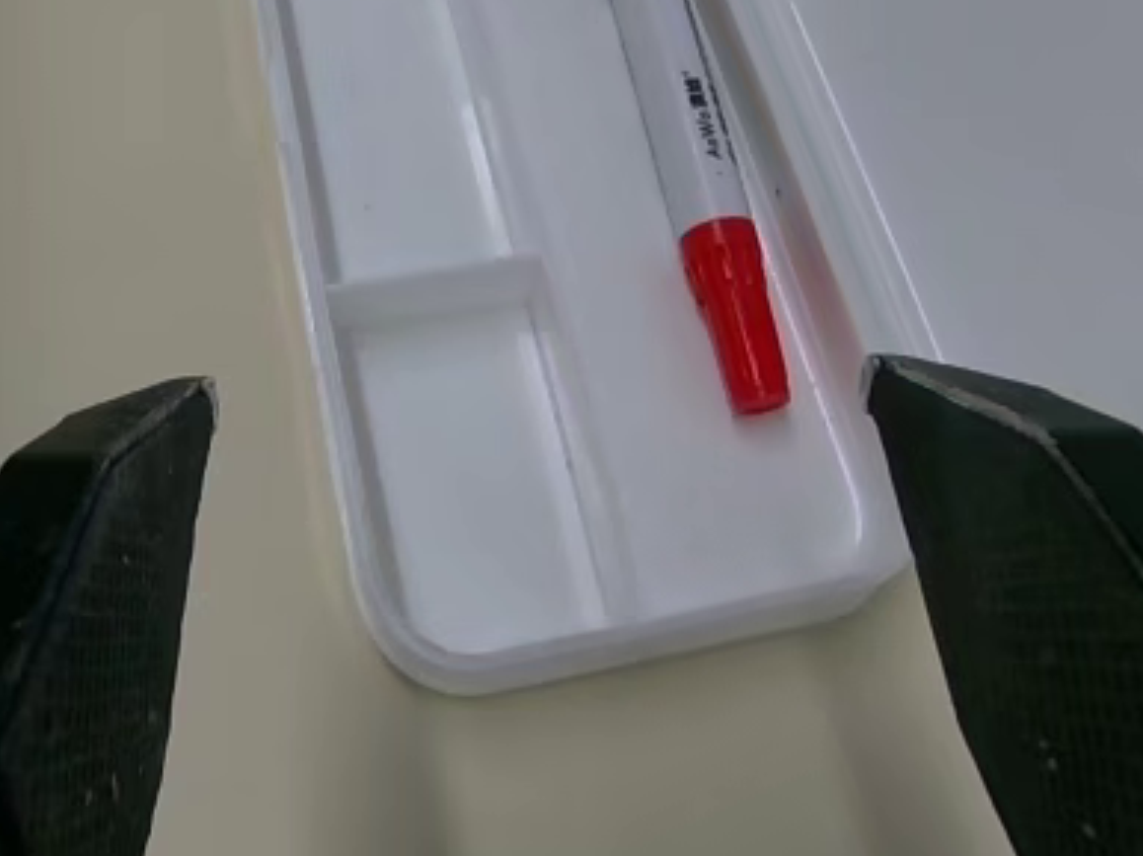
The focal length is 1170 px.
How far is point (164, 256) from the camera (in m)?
0.203
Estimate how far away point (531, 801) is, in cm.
16.6
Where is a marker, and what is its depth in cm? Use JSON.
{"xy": [700, 182], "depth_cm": 20.0}
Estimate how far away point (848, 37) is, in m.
0.216
